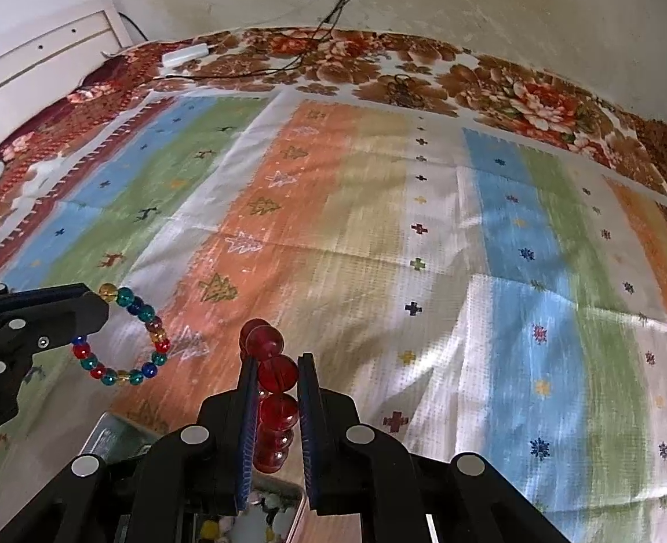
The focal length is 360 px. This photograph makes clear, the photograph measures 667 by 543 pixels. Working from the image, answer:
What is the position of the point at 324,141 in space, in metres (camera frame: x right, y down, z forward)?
(-0.011, -0.209, 0.548)

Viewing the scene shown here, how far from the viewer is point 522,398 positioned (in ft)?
0.904

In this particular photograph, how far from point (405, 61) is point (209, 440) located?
37.06 inches

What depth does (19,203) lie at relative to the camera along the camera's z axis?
1.435ft

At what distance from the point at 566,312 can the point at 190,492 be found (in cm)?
40.6

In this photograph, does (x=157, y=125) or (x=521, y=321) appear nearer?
(x=521, y=321)

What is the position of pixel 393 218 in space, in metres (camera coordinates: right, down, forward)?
(0.073, -0.063, 0.423)

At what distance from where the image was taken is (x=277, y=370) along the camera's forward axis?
0.117m

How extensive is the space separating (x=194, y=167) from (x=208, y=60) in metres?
0.565

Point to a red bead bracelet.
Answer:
(276, 372)

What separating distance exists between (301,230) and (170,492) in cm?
36.3

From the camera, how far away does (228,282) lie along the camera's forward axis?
35.0cm

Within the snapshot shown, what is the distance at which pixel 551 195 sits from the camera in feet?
1.639

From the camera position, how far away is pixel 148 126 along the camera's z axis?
1.953 ft

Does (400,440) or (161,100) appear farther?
(161,100)

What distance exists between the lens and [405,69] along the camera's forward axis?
2.526 ft

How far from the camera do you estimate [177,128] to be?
0.583 meters

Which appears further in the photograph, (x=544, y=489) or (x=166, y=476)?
(x=544, y=489)
